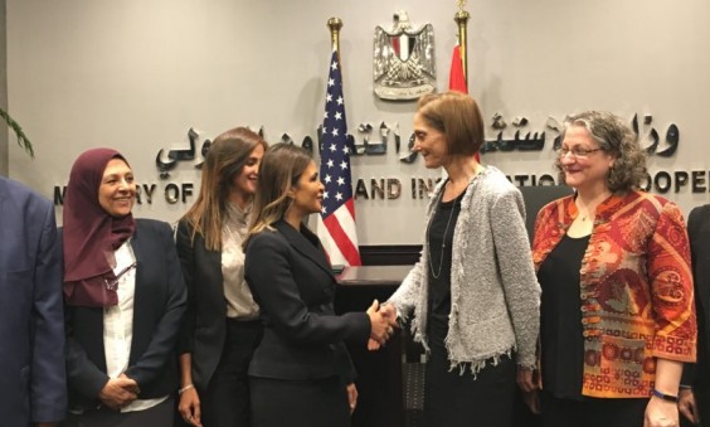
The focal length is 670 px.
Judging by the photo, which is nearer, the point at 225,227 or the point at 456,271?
the point at 456,271

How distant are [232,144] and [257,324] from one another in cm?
62

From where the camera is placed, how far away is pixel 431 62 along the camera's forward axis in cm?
464

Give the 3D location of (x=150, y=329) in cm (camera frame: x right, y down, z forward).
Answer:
(-62, 35, 202)

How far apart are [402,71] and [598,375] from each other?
10.5 feet

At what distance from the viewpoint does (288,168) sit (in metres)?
2.00

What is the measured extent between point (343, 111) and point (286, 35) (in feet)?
2.40

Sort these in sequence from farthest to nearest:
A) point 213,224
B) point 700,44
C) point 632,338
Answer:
point 700,44 → point 213,224 → point 632,338

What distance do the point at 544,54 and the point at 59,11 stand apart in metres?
3.51

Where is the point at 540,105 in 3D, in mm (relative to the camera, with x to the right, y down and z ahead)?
(1269, -743, 4635)

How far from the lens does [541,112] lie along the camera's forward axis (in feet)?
15.2

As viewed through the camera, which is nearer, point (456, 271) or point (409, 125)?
point (456, 271)

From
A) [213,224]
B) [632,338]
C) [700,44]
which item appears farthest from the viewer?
[700,44]

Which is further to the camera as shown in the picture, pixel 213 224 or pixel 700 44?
pixel 700 44

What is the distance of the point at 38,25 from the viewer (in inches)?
192

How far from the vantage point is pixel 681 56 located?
4.54m

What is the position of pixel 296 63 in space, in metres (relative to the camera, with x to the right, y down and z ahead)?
(-0.42, -1.07, 4.76)

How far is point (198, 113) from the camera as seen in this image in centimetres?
482

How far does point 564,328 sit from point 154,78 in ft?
12.6

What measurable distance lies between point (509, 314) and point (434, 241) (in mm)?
285

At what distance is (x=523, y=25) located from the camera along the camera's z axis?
4612 millimetres

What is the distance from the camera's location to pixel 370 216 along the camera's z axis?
4.77 metres

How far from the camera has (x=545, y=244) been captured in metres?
1.96
